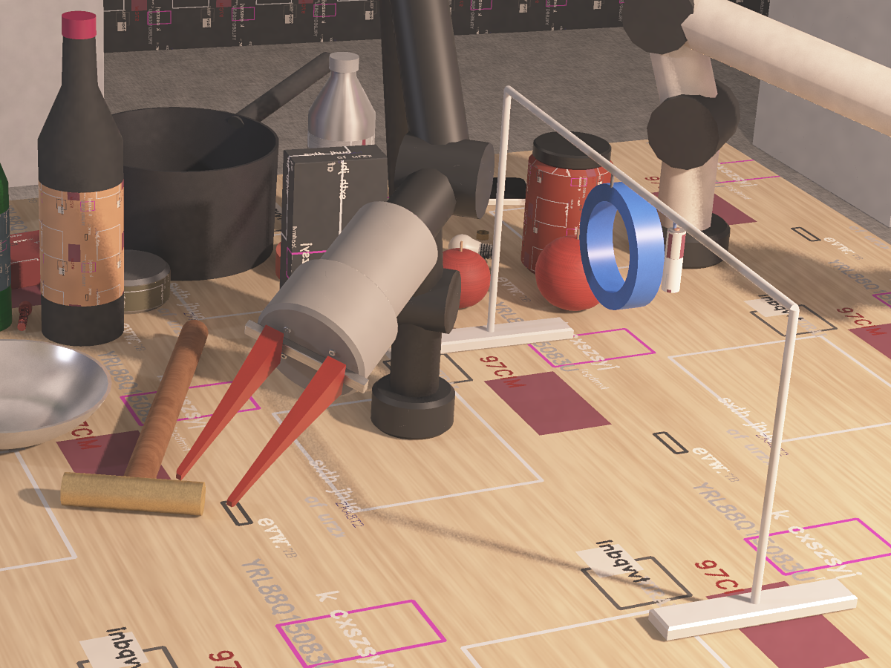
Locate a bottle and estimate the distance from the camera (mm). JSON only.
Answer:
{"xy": [81, 201], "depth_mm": 1899}

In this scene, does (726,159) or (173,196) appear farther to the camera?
(726,159)

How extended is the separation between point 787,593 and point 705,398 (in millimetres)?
359

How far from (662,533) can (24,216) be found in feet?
2.849

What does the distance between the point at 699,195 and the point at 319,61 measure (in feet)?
1.462

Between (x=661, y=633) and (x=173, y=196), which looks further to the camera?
(x=173, y=196)

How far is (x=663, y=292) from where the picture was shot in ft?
7.062

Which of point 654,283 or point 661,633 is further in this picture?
point 654,283

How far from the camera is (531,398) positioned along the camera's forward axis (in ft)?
6.270

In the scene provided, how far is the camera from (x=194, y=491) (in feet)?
5.471

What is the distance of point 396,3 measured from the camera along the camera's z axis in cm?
152.5

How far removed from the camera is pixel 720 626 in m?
1.563

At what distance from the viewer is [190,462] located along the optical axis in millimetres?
1329

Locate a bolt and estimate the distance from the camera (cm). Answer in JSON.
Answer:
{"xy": [24, 315], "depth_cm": 198.9}

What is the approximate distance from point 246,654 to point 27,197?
2.896m

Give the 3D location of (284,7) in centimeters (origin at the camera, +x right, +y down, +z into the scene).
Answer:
(-39.9, -81.0, 530.3)

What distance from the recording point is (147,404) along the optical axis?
6.085ft

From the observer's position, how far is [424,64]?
4.955ft

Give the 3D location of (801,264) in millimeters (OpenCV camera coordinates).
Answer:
(374, -73, 2244)
